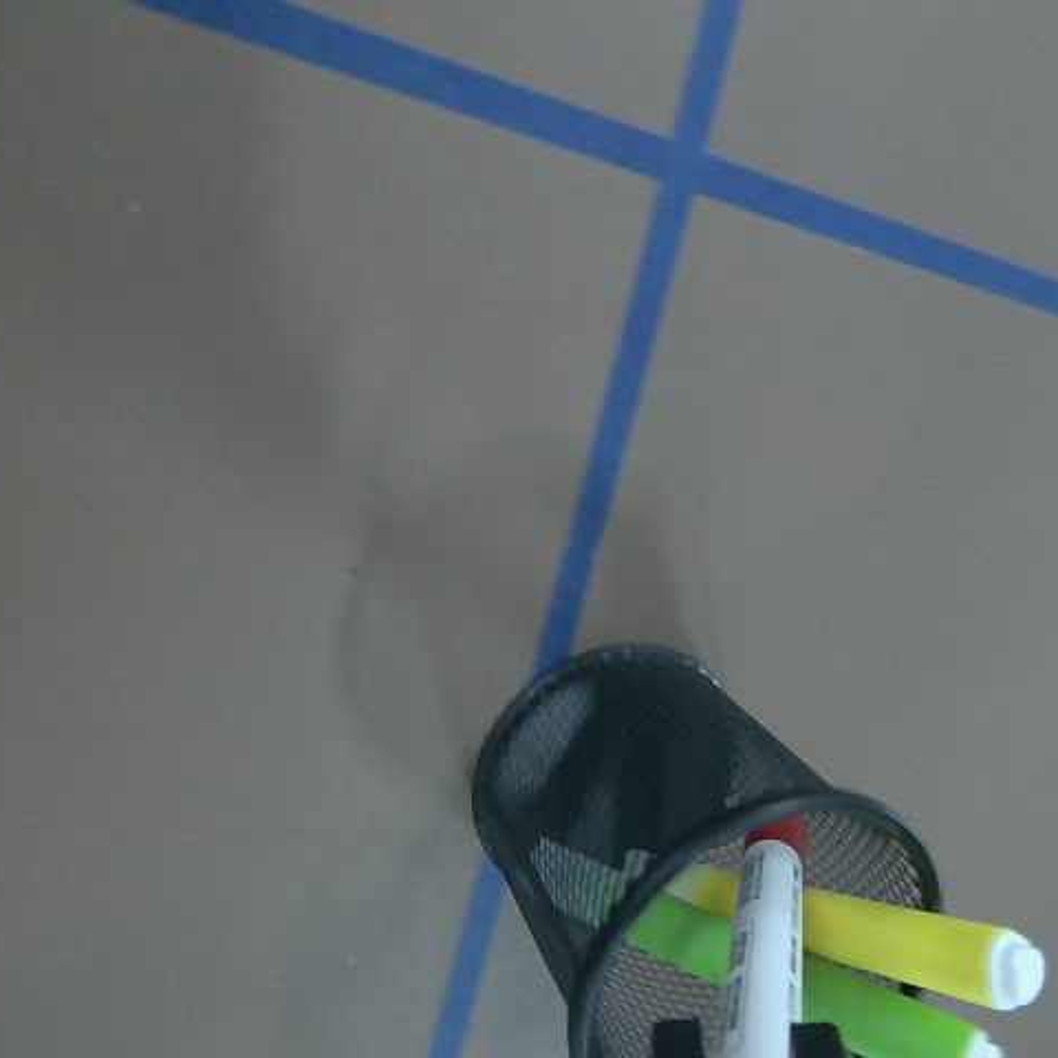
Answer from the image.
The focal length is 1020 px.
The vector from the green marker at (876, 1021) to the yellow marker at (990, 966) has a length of 3 cm.
